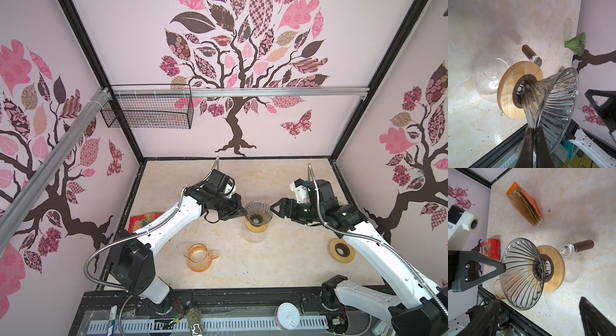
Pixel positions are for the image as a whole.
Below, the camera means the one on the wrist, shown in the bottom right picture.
**Question:** What's the fingertip-to-target distance if the target is the dripper @ 523,273? I need it in centimeters.
**Answer:** 11.0

**Question:** State the gripper-frame displacement from the fingertips to the brown paper coffee filters @ 524,204. I need it in centimeters. Positive means right and down and forward.
**Answer:** (-4.9, -6.4, 32.1)

